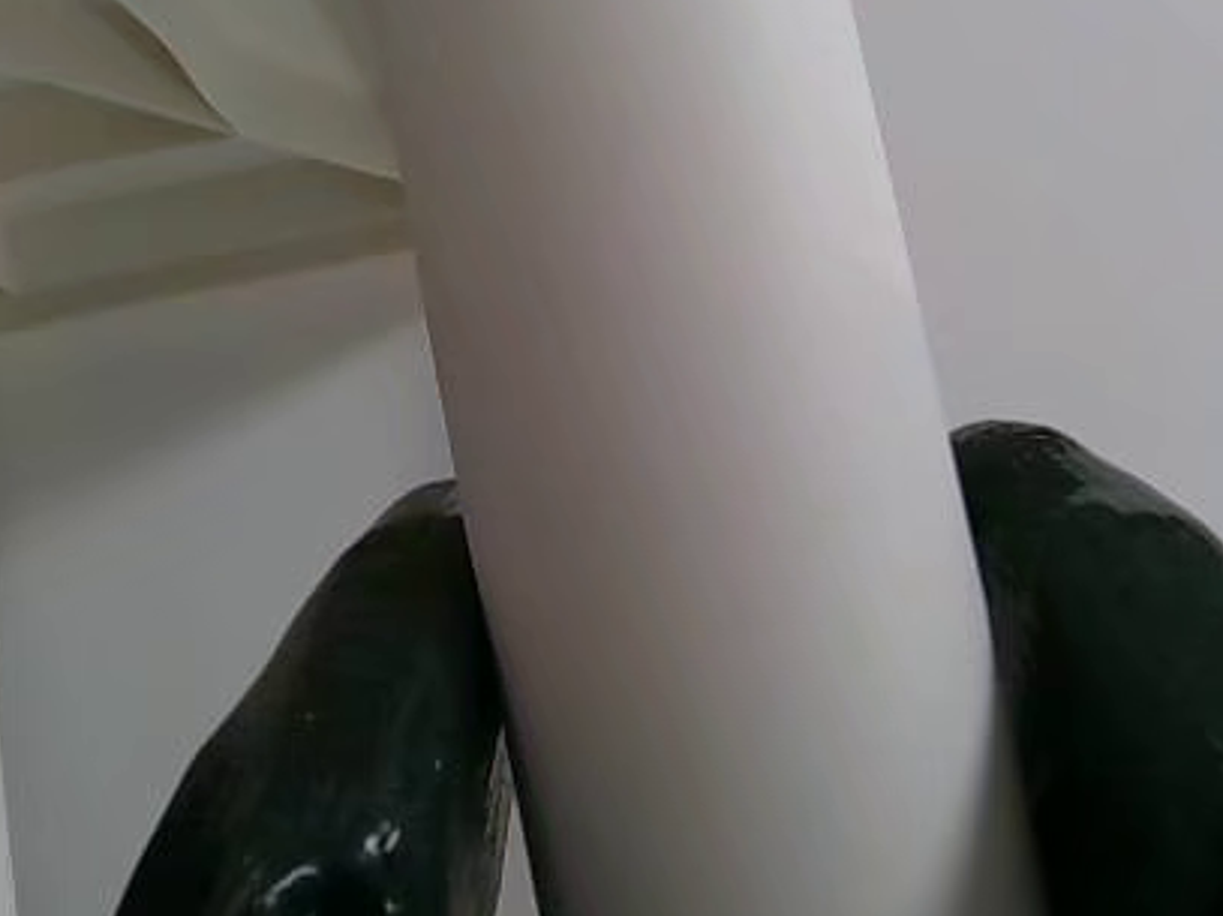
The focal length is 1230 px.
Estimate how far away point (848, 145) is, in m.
0.07
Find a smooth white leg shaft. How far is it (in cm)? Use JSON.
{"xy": [710, 497], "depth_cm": 6.6}
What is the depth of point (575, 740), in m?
0.07
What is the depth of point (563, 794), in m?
0.07
